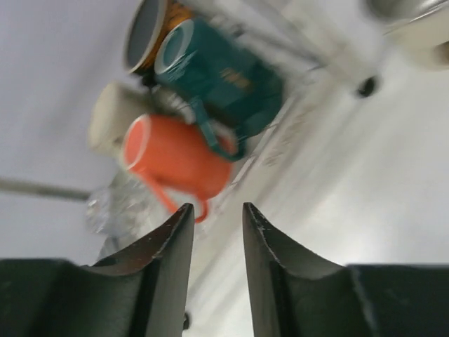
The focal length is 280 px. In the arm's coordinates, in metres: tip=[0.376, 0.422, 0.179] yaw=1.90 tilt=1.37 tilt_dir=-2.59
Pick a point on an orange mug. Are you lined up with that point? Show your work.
Orange mug: at (175, 158)
Going straight down, the gripper lands at: (345, 238)
Offset right in the image ≈ -0.111 m
Offset up in the image ≈ 0.081 m
Image right, in the arm's axes = (cos(yaw), sin(yaw)) = (cos(1.90), sin(1.90)) = (-0.323, 0.946)
Image up, in the arm's axes = (-sin(yaw), cos(yaw)) = (-0.946, -0.323)
Move = offset right × image right + offset up × image up = -0.111 × (-0.323, 0.946) + 0.081 × (-0.946, -0.323) = (-0.041, -0.131) m
Goal = tip + move = (0.376, 0.422) + (-0.041, -0.131) = (0.335, 0.291) m
Length of the move = √((-0.041)² + (-0.131)²) = 0.137 m
Lined up (within 0.02 m)? 0.137 ≥ 0.02, so no
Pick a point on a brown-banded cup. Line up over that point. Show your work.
Brown-banded cup: at (151, 31)
Going straight down, the gripper lands at: (345, 238)
Offset right in the image ≈ -0.084 m
Offset up in the image ≈ 0.190 m
Image right, in the arm's axes = (cos(yaw), sin(yaw)) = (cos(1.90), sin(1.90)) = (-0.323, 0.946)
Image up, in the arm's axes = (-sin(yaw), cos(yaw)) = (-0.946, -0.323)
Move = offset right × image right + offset up × image up = -0.084 × (-0.323, 0.946) + 0.190 × (-0.946, -0.323) = (-0.153, -0.141) m
Goal = tip + move = (0.376, 0.422) + (-0.153, -0.141) = (0.223, 0.281) m
Length of the move = √((-0.153)² + (-0.141)²) = 0.208 m
Lined up before moving (within 0.02 m)? 0.208 ≥ 0.02, so no
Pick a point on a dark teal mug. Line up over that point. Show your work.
Dark teal mug: at (224, 77)
Going straight down, the gripper lands at: (345, 238)
Offset right in the image ≈ -0.032 m
Offset up in the image ≈ 0.131 m
Image right, in the arm's axes = (cos(yaw), sin(yaw)) = (cos(1.90), sin(1.90)) = (-0.323, 0.946)
Image up, in the arm's axes = (-sin(yaw), cos(yaw)) = (-0.946, -0.323)
Move = offset right × image right + offset up × image up = -0.032 × (-0.323, 0.946) + 0.131 × (-0.946, -0.323) = (-0.114, -0.073) m
Goal = tip + move = (0.376, 0.422) + (-0.114, -0.073) = (0.262, 0.349) m
Length of the move = √((-0.114)² + (-0.073)²) = 0.135 m
Lined up before moving (within 0.02 m)? 0.135 ≥ 0.02, so no
